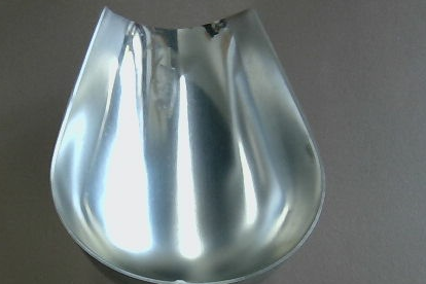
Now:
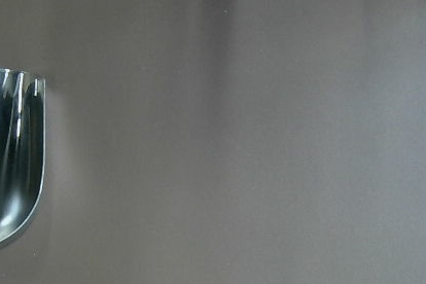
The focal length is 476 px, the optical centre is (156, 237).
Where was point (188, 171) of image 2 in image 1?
out of view
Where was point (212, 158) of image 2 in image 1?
out of view
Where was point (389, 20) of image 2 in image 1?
out of view
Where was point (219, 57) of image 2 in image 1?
out of view
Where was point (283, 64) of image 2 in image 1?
out of view
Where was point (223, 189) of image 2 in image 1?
out of view
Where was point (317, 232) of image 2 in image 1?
out of view
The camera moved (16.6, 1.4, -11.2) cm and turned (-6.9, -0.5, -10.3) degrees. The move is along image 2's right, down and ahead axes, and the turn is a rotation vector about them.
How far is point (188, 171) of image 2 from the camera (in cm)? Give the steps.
Same point in image 1: out of view, so can't triangulate
Depth by eye: about 35.5 cm
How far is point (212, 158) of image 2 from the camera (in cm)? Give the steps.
Same point in image 1: out of view, so can't triangulate
Depth by eye: about 35.5 cm
